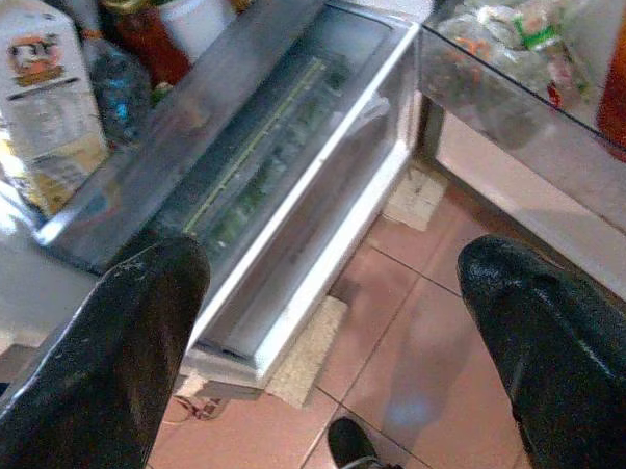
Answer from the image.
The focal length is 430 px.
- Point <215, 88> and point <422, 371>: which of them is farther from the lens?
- Point <422, 371>
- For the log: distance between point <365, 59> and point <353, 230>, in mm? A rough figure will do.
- 286 mm
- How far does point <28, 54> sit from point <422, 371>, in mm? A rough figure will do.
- 699 mm
